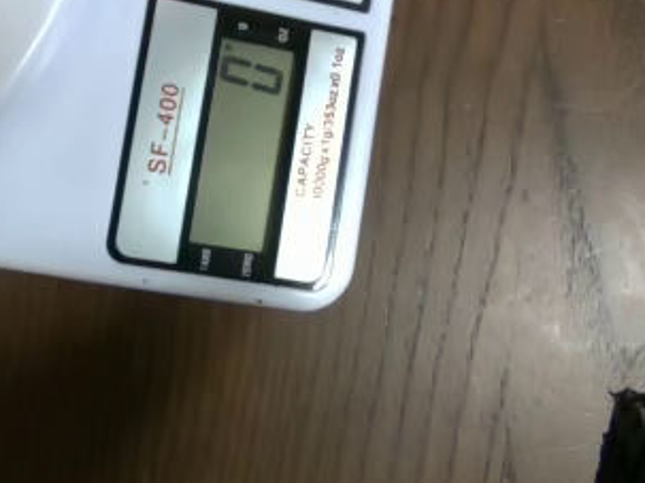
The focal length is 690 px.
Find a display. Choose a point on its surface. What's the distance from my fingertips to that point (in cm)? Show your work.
Where the fingertips would meet: pixel (275, 443), depth ≈ 9.5 cm
Display: pixel (252, 84), depth ≈ 17.5 cm
Ahead = object depth − fingertip depth = 17.5 − 9.5 = 8.0 cm
Right of the fingertips ≈ -0.7 cm
Down from the fingertips ≈ -6.3 cm
Distance = √(ahead² + right² + down²) = √(8.0² + (-0.7)² + (-6.3)²) = 10.2 cm
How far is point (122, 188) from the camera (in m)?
0.168
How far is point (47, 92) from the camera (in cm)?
16.5
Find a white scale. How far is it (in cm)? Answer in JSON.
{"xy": [96, 124], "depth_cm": 16.7}
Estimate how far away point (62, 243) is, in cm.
16.4
